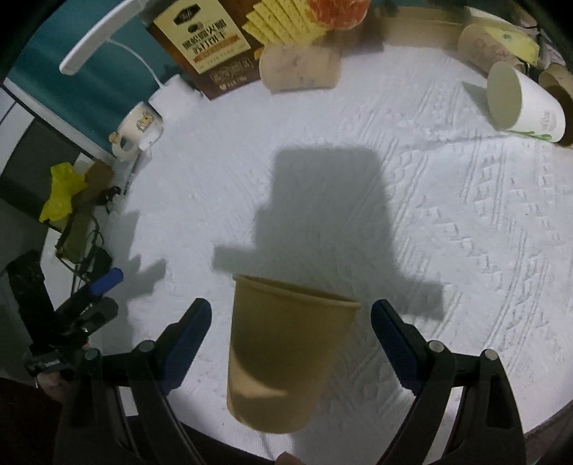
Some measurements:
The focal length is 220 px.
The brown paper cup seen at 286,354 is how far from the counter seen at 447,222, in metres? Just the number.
0.13
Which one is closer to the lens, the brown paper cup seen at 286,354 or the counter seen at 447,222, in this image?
brown paper cup
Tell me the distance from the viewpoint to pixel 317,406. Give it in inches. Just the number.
5
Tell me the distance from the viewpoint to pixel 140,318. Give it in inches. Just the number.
8
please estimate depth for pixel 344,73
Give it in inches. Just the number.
9
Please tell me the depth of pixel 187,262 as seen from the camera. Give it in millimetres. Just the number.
209
